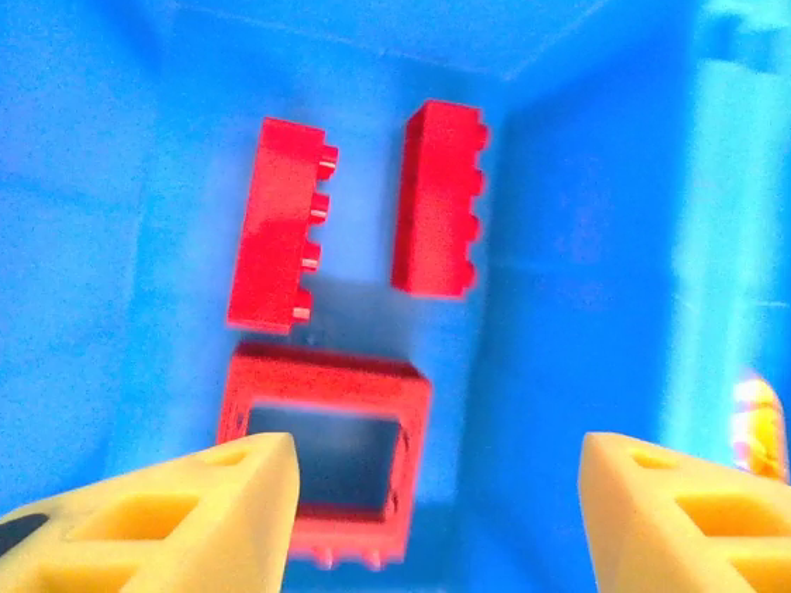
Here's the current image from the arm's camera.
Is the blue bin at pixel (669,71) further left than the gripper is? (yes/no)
no

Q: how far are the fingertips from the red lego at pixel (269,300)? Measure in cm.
~9.3 centimetres

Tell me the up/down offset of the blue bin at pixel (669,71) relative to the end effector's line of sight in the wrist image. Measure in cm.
5.5 centimetres up

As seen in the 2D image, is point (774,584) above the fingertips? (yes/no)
no

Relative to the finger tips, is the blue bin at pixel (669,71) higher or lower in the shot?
higher

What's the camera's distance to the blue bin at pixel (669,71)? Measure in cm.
~12.7 centimetres

